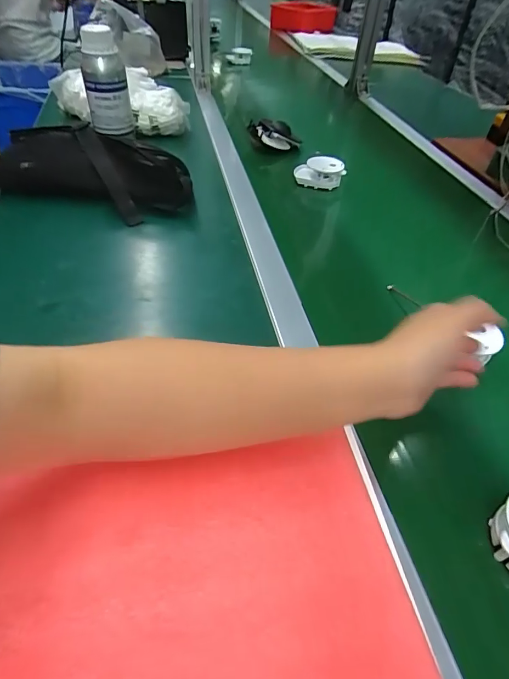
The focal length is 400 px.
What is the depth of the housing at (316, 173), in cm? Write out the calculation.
Edge pixels: (294, 168), (345, 174)
True span ≈ 8.8 cm
Span in the image = √((345 − 294)² + (174 − 168)²) = 51 px
Depth = focal length × true span / span in the image = 400 × 8.8 / 51 = 69.0 cm
